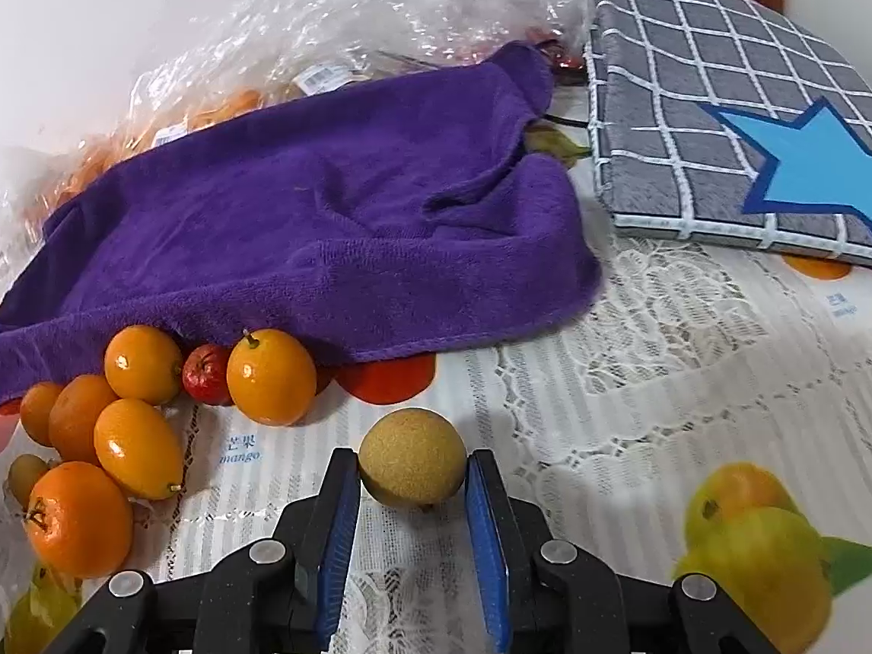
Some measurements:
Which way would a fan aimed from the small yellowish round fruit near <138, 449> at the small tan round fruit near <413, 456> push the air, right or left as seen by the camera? right
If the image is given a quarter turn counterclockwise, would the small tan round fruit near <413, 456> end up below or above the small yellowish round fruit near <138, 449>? above
